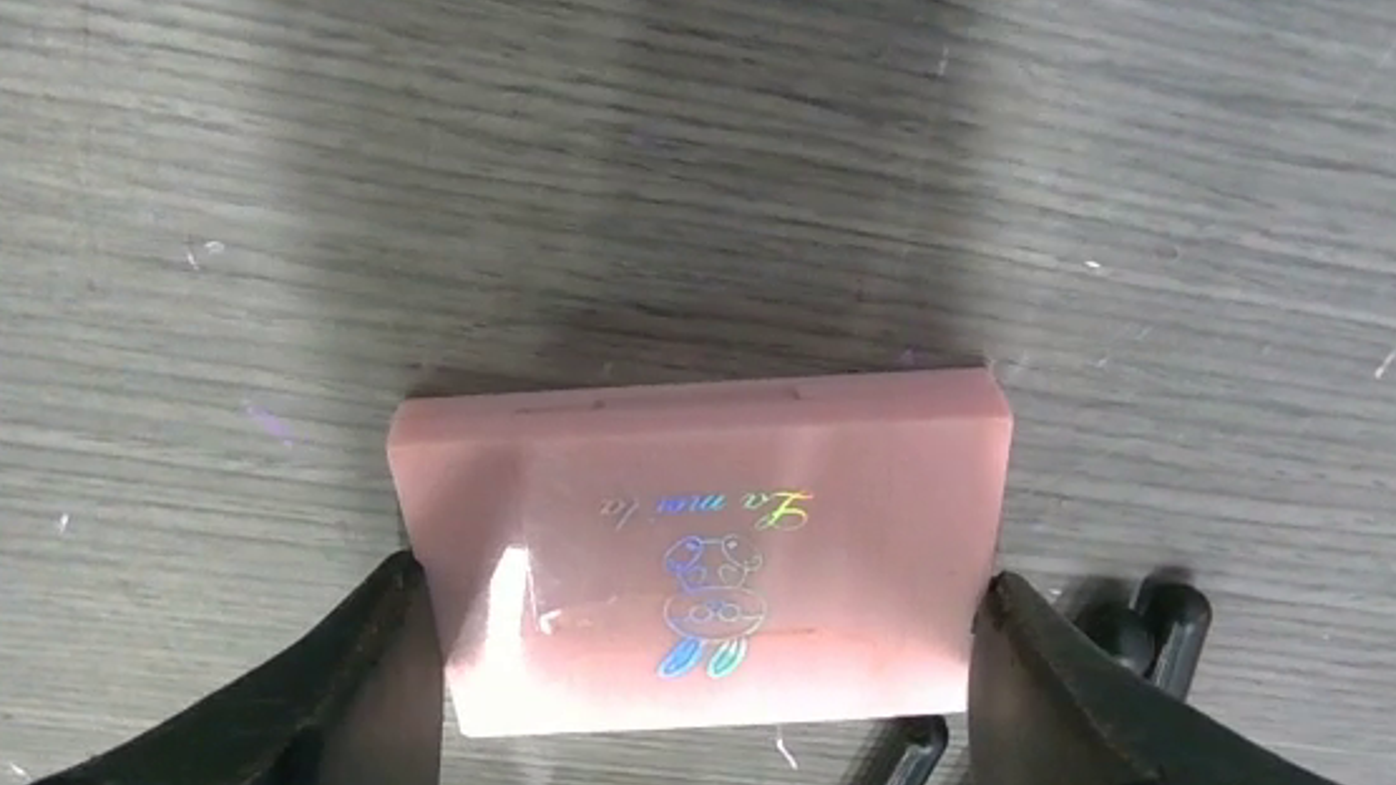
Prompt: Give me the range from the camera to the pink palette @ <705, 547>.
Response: 13.0 cm

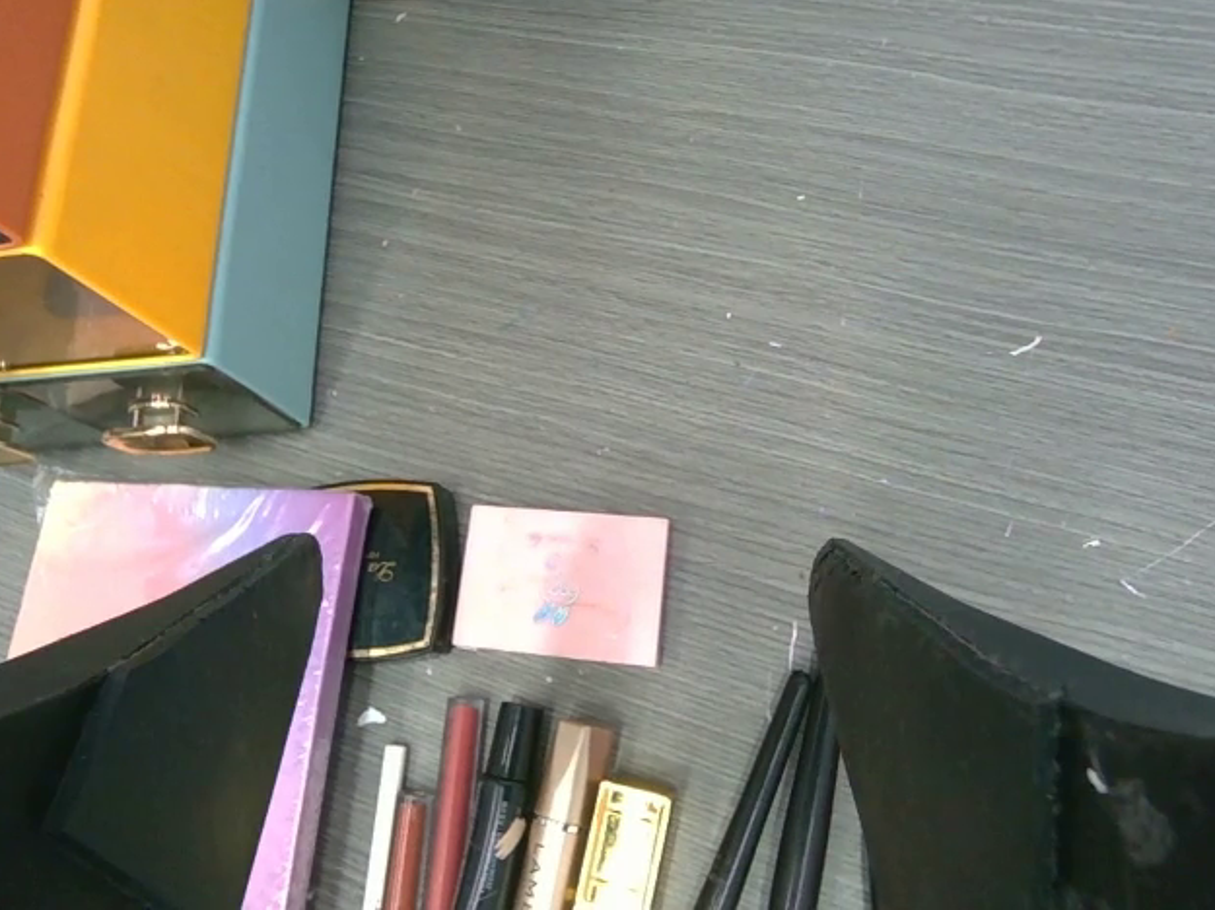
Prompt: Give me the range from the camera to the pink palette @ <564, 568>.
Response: 29.7 cm

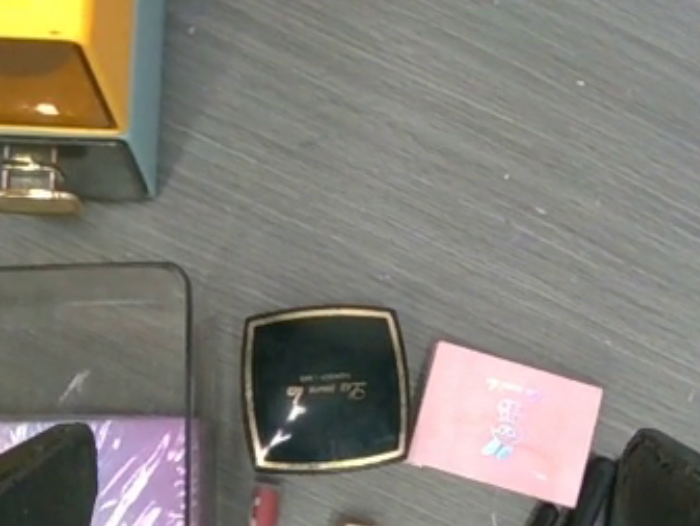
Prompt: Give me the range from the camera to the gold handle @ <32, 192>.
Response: 32.8 cm

